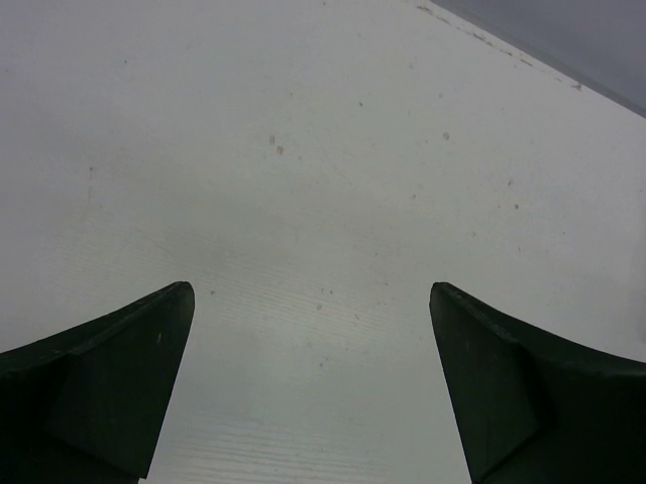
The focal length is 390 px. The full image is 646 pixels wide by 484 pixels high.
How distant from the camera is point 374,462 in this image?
310mm

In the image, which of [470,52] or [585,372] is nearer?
[585,372]

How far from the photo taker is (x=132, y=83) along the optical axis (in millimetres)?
306

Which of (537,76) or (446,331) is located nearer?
(446,331)

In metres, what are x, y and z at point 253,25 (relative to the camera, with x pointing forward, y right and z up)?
(0.354, -0.069, 0.199)

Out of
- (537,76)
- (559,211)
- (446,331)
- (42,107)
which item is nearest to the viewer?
(446,331)

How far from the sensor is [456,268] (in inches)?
14.89

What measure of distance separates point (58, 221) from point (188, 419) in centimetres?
16.4

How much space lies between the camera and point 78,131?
28.5cm

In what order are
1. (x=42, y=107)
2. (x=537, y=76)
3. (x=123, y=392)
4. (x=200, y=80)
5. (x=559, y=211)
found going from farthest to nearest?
1. (x=537, y=76)
2. (x=559, y=211)
3. (x=200, y=80)
4. (x=42, y=107)
5. (x=123, y=392)

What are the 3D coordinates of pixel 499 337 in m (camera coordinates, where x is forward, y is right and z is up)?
(0.091, 0.039, -0.021)

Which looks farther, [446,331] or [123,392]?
[446,331]

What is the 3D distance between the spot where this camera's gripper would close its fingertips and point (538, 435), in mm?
89

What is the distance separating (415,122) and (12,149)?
1.103 ft

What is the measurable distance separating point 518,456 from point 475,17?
1.684 feet

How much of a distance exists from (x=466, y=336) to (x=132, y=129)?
0.951 ft

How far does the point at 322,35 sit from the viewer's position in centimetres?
37.9

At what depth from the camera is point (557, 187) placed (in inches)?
17.76

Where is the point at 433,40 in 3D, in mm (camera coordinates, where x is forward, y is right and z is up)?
(430, 115, 225)

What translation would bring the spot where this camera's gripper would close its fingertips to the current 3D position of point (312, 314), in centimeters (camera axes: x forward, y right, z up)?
(17.0, -0.6, -3.1)

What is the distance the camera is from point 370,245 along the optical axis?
35.0cm

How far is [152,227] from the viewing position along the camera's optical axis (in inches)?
11.37

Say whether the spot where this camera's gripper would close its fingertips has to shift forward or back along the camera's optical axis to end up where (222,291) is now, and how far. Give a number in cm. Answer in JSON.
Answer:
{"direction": "forward", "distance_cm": 14.9}

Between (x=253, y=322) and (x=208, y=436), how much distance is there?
0.084 m

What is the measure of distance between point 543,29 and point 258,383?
1.685ft

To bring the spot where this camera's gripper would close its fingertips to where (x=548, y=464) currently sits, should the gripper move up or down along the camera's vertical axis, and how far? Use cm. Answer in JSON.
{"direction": "down", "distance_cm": 1.7}

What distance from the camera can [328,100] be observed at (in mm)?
366
